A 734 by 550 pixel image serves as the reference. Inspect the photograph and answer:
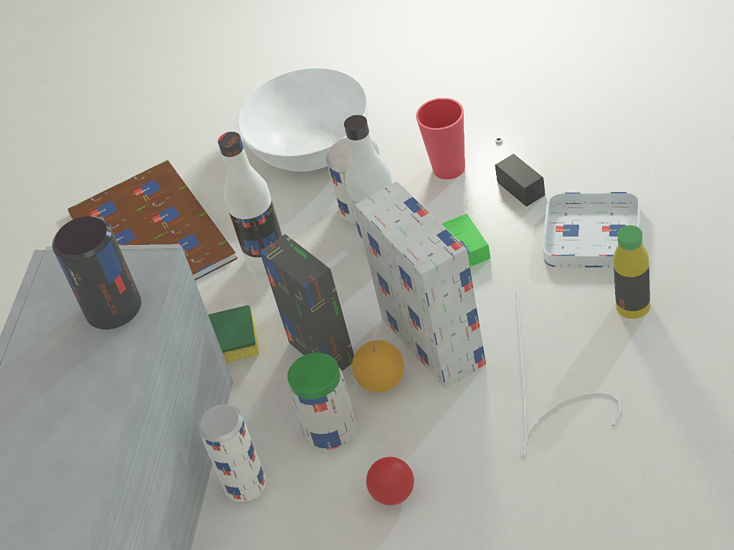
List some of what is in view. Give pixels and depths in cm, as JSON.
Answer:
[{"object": "bottle", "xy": [631, 273], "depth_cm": 173.7}]

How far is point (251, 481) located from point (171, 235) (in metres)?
0.485

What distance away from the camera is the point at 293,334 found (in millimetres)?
1830

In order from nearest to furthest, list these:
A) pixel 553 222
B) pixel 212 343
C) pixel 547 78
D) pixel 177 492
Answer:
pixel 177 492 < pixel 212 343 < pixel 553 222 < pixel 547 78

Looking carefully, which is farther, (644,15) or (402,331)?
(644,15)

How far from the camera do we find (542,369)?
176.9cm

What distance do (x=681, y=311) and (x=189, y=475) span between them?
25.64 inches

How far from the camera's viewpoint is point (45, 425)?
4.932 ft

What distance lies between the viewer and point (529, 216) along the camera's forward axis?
195.3 cm

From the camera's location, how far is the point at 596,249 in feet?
6.189

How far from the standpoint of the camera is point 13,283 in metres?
2.036

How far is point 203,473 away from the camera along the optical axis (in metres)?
1.720

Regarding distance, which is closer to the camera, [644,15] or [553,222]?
[553,222]

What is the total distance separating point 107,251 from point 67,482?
24.8 cm

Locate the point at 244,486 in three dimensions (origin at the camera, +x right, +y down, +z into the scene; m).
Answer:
(-0.146, 0.252, 1.679)

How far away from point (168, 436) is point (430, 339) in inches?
13.39

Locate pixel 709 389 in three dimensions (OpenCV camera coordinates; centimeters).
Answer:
(41.5, 13.9, 170.4)

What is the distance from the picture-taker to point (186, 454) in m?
1.664
